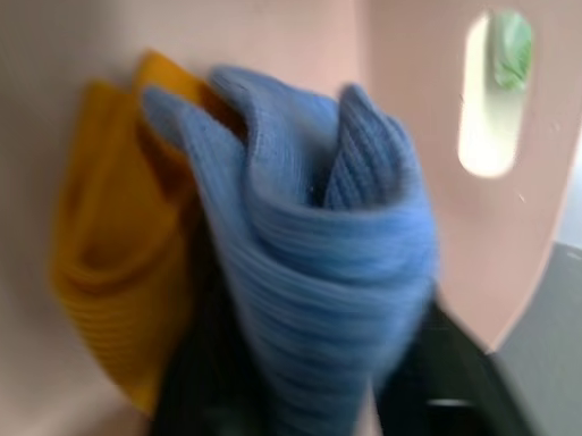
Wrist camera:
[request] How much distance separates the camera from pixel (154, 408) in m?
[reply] approx. 0.055 metres
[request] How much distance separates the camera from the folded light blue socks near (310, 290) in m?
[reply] approx. 0.056 metres
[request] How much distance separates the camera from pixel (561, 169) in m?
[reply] approx. 0.202 metres
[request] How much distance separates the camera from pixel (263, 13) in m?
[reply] approx. 0.160 metres
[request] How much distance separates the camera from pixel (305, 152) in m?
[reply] approx. 0.077 metres
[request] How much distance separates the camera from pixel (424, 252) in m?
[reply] approx. 0.061 metres
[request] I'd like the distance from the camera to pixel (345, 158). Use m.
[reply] approx. 0.069 metres
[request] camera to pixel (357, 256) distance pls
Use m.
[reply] approx. 0.056 metres
